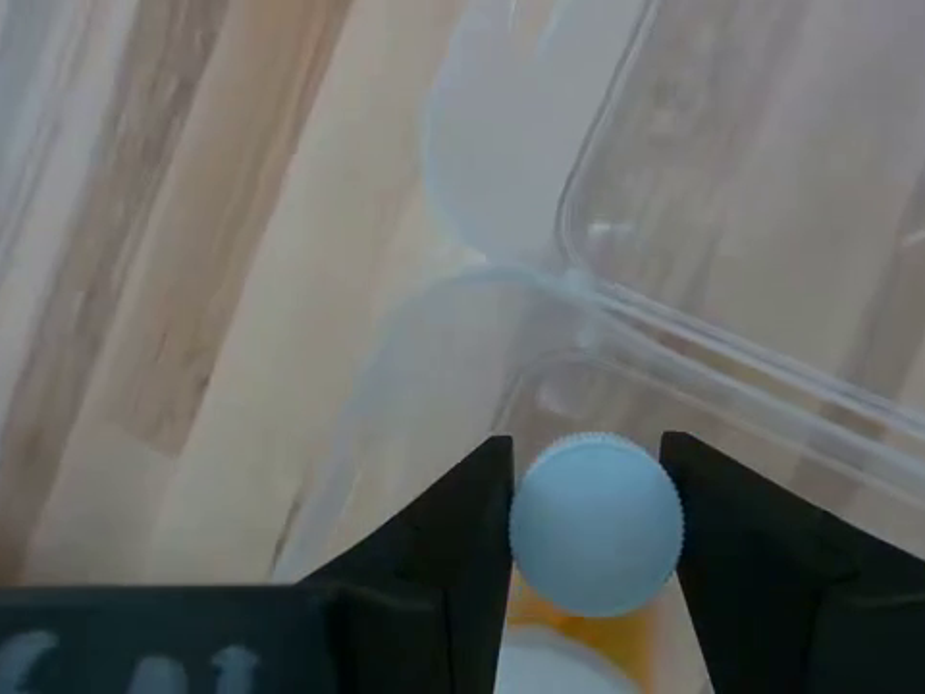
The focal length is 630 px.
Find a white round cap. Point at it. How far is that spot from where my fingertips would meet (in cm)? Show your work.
Where the fingertips would meet: at (585, 463), depth ~ 11.0 cm
White round cap: at (596, 523), depth ~ 9.3 cm
Forward = object depth - fingertip depth = 9.3 - 11.0 = -1.7 cm
Right of the fingertips ~ 0.0 cm
Down from the fingertips ~ 0.6 cm
Straight-line distance = sqrt(forward**2 + right**2 + down**2) = sqrt((-1.7)**2 + 0.0**2 + 0.6**2) = 1.8 cm
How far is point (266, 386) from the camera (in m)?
0.20
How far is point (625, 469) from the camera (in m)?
0.09
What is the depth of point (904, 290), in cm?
16.7
